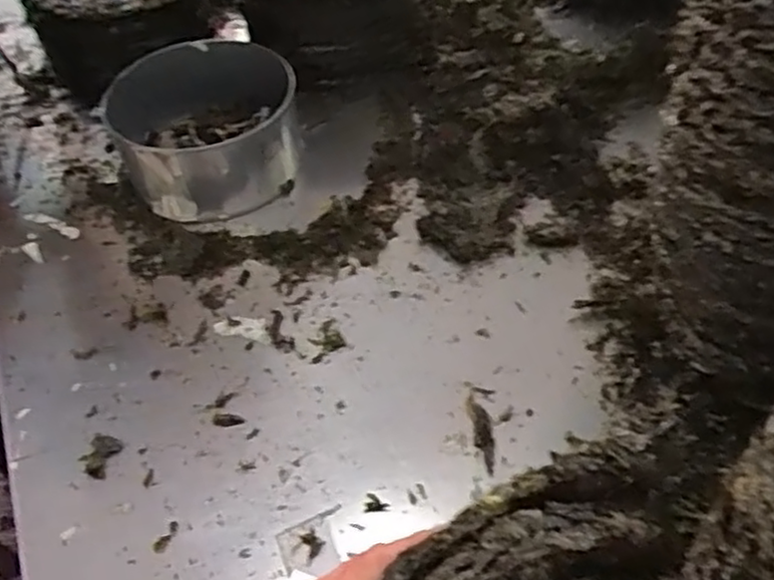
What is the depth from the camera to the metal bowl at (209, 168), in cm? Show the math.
Opposite edges: (103, 123), (299, 125)
Physical size across the line of sight ≈ 20.5 cm
Size in the image = √((299 − 103)² + (125 − 123)²) = 196 px
Focal length ≈ 730 px
Distance = focal length × physical size ÷ size in the image = 730 × 20.5 ÷ 196 = 76.4 cm
